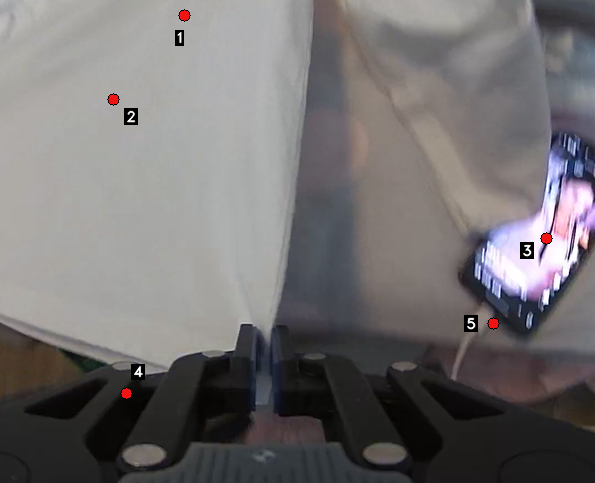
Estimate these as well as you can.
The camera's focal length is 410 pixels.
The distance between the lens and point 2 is 11.7 in.
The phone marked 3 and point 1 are 13.2 in apart.
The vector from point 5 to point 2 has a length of 13.0 in.
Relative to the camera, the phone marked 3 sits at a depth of 9.4 in.
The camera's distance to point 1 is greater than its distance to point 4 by 9.5 in.
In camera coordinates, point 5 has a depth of 9.5 in.
